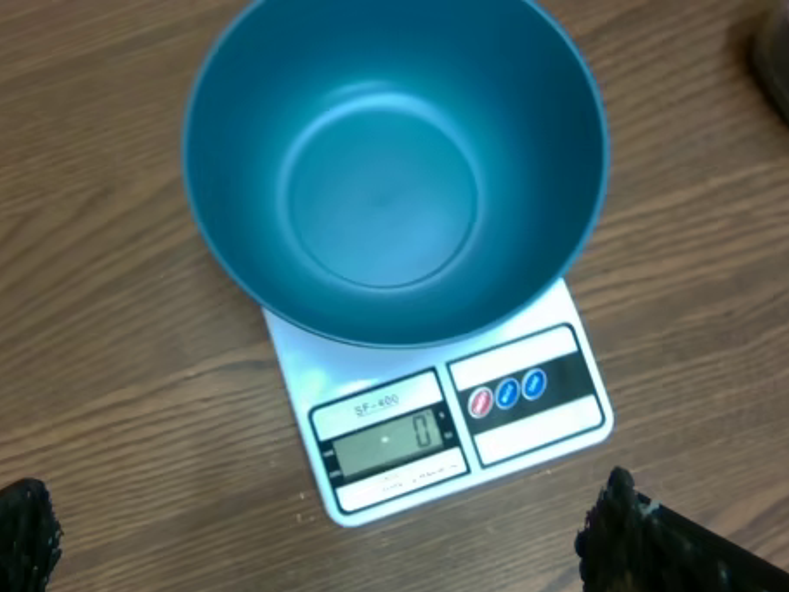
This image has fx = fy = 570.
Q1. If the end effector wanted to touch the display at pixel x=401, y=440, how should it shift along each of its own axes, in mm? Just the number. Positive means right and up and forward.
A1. (+36, -109, +156)

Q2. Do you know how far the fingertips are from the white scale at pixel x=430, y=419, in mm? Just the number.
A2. 197

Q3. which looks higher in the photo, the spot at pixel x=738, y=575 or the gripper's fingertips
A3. the gripper's fingertips

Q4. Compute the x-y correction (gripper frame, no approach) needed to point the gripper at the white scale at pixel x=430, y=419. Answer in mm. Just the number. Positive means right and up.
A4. (+51, -101)

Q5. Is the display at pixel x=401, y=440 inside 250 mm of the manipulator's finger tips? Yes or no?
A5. yes

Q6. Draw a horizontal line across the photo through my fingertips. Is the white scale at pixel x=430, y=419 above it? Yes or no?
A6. yes

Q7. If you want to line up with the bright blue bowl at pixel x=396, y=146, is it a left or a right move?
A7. right

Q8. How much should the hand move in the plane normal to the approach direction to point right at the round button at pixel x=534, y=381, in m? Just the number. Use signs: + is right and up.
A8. (+0.104, -0.084)

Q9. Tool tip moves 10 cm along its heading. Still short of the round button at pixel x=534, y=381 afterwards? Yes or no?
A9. yes

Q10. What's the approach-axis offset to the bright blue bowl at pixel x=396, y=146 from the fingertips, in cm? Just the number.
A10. 22.8

